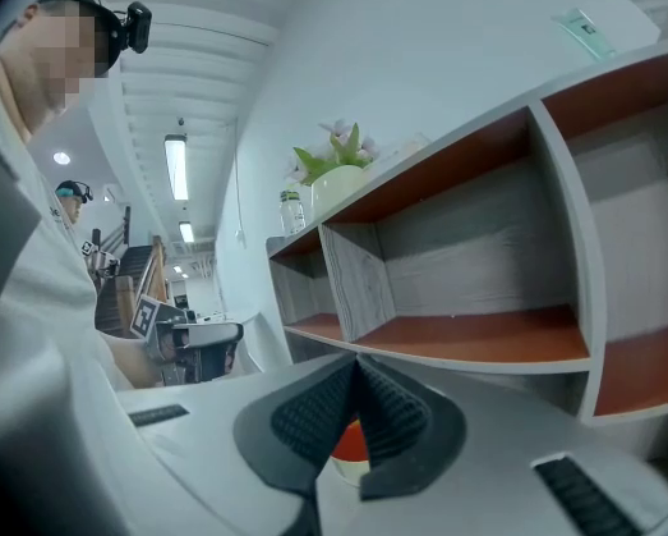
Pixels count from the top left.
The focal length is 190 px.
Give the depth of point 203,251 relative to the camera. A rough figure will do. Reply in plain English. Estimated at 435 cm.
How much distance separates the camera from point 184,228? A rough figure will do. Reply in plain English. Maybe 324 cm.
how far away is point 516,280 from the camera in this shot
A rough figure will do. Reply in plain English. Looks like 20 cm.
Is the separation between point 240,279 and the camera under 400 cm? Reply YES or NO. YES
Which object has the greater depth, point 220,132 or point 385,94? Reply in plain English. Point 220,132 lies farther out.
